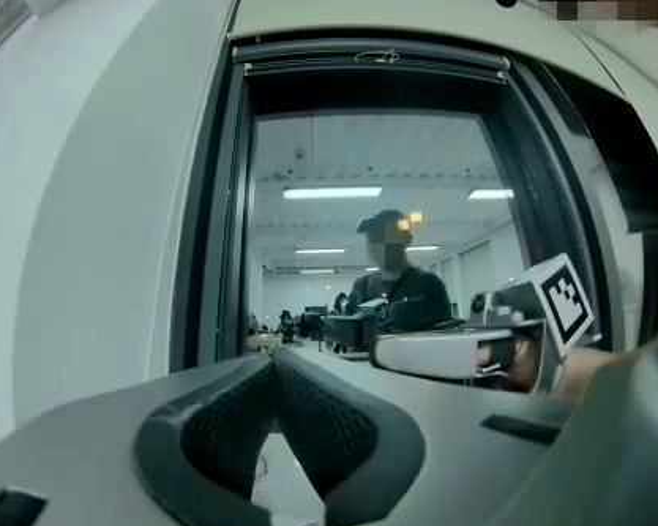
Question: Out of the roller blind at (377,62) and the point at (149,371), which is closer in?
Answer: point at (149,371)

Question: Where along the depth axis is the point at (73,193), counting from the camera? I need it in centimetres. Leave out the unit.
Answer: 12.9

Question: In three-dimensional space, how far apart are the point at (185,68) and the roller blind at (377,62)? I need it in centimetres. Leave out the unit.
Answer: 47.1

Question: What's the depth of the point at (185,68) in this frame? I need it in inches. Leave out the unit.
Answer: 11.4

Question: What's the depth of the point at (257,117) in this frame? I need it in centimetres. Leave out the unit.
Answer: 59.7

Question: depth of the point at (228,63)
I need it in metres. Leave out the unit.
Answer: 0.447

